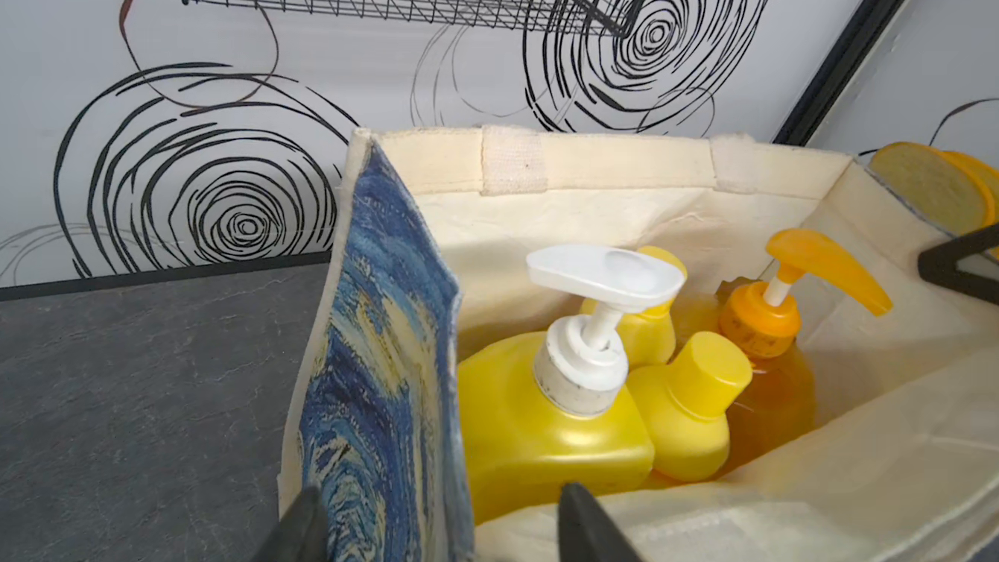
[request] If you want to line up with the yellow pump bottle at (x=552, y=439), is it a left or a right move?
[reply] right
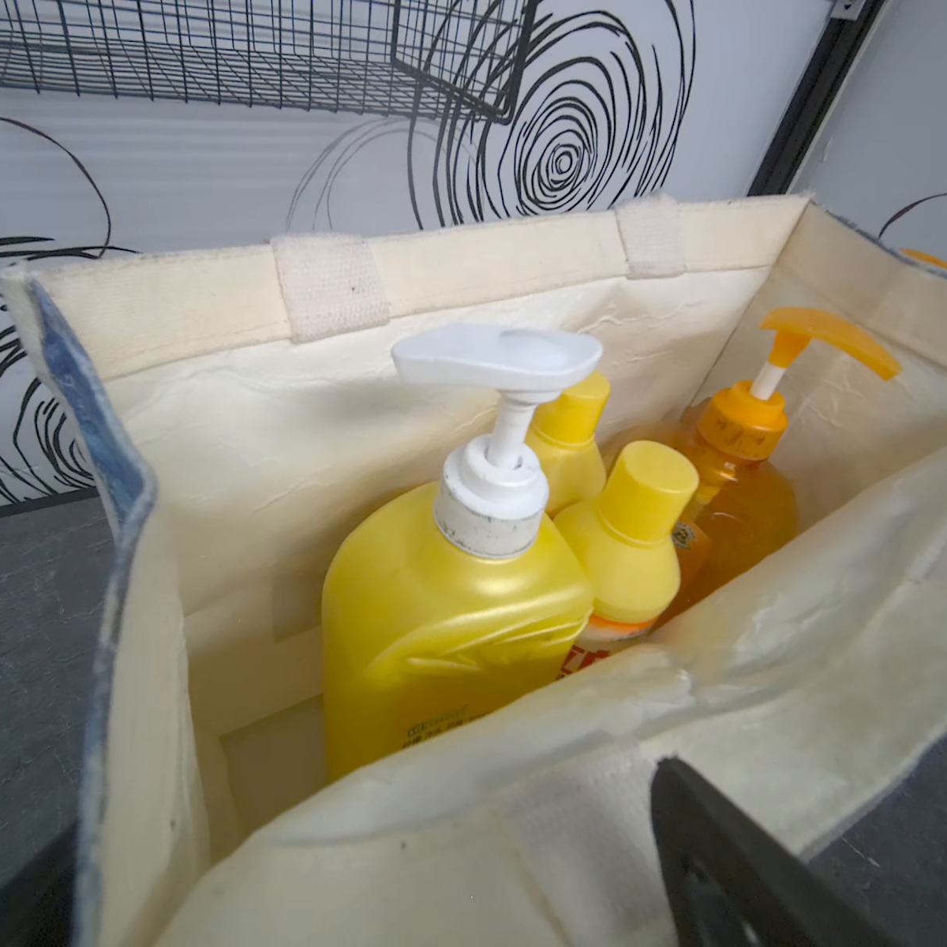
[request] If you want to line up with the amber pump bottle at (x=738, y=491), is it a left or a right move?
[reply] right
